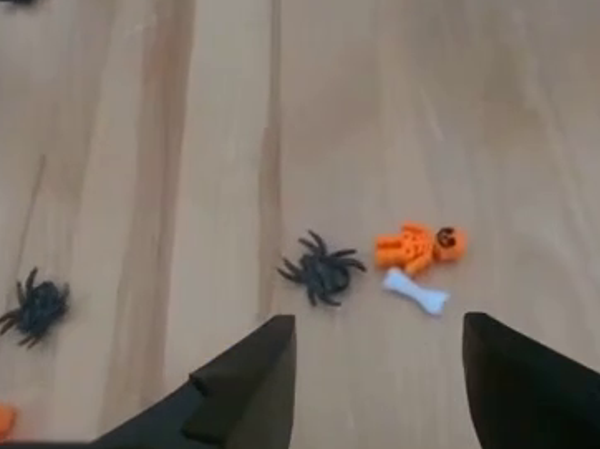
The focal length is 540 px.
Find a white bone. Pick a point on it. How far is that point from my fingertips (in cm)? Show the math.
Where the fingertips would meet: at (376, 333), depth ≈ 10.9 cm
White bone: at (416, 289), depth ≈ 21.8 cm
Ahead = object depth − fingertip depth = 21.8 − 10.9 = 10.9 cm
Right of the fingertips ≈ 2.7 cm
Down from the fingertips ≈ 0.1 cm
Total distance = √(ahead² + right² + down²) = √(10.9² + 2.7² + 0.1²) = 11.2 cm
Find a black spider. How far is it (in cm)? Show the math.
Pixel: (322, 267)
Opposite edges: (302, 254), (347, 287)
Size in pixels = √((347 − 302)² + (287 − 254)²) = 56 px
Physical size ≈ 2.4 cm
Distance from the camera = focal length × physical size / size in pixels = 540 × 2.4 / 56 = 23.1 cm
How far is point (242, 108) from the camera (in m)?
0.266
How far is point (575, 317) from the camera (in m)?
0.213
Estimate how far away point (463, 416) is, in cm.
20.5
